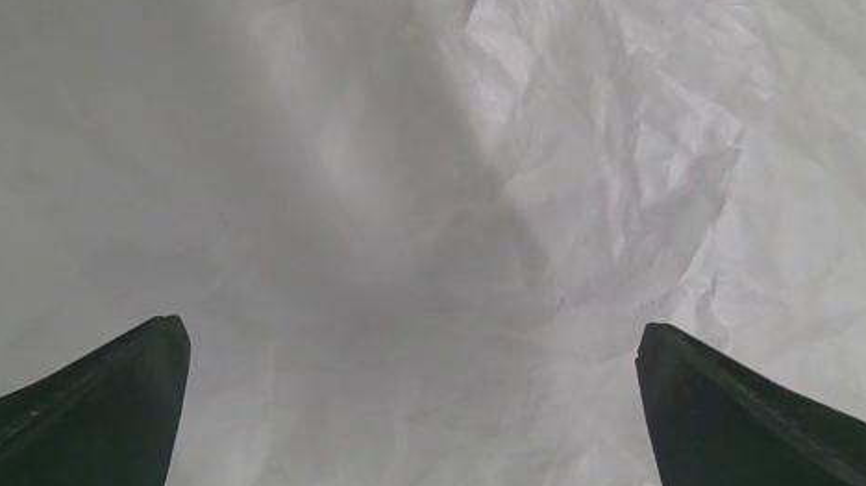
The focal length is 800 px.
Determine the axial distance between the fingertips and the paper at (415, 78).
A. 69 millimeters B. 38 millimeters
A.
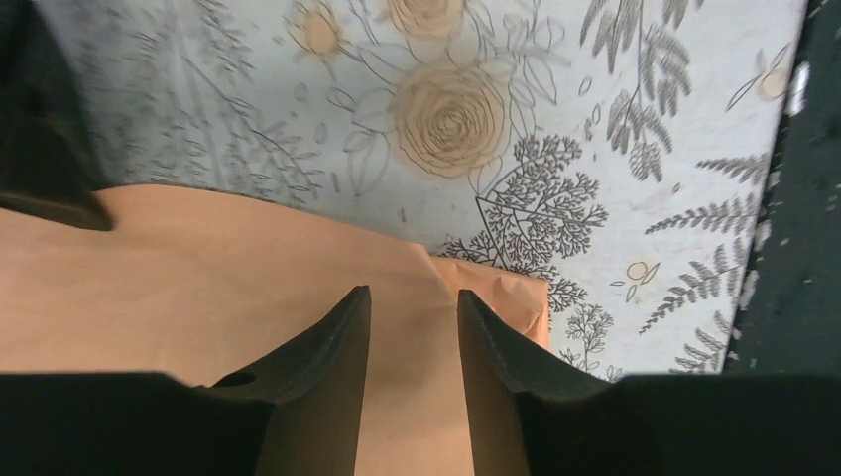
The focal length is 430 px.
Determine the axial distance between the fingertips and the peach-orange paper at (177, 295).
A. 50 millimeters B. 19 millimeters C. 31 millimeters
B.
